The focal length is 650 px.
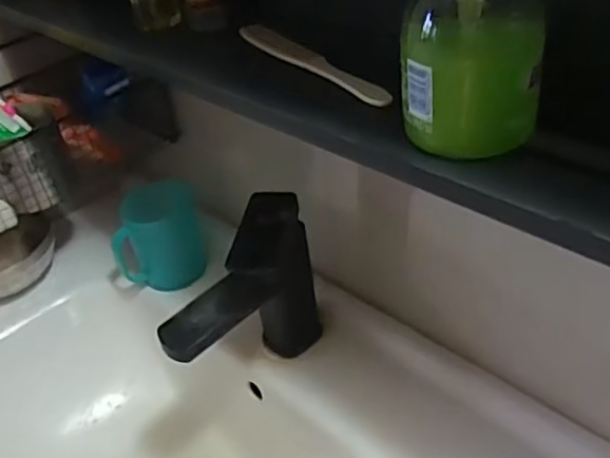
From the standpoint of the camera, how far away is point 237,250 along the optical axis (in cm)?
51.7

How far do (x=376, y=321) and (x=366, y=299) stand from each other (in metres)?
0.025

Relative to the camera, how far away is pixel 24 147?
0.660 meters

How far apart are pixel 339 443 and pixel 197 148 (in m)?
0.389

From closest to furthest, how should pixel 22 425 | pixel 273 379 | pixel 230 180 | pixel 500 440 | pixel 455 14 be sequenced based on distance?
pixel 455 14, pixel 500 440, pixel 273 379, pixel 22 425, pixel 230 180

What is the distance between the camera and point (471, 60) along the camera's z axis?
1.077 feet

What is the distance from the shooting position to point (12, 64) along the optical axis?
757mm

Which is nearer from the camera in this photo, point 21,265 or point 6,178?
point 6,178

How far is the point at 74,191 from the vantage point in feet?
2.325

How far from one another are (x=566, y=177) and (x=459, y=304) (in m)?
0.276

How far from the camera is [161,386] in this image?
754mm

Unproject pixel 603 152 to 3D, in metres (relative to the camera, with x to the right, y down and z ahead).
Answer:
(0.161, -0.041, 0.351)

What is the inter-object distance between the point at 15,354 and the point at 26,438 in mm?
91

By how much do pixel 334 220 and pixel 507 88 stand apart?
1.270 feet

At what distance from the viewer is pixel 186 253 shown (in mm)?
735

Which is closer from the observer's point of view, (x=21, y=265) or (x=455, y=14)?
(x=455, y=14)

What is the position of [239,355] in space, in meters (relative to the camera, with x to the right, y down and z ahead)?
(-0.066, 0.127, 0.655)

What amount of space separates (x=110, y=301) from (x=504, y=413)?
45.0cm

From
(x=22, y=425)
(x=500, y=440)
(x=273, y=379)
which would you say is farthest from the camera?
(x=22, y=425)

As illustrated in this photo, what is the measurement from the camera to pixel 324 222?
0.709 m

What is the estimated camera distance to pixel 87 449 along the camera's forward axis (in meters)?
0.724

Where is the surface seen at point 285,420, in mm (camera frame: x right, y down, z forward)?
(-19, 185, 628)
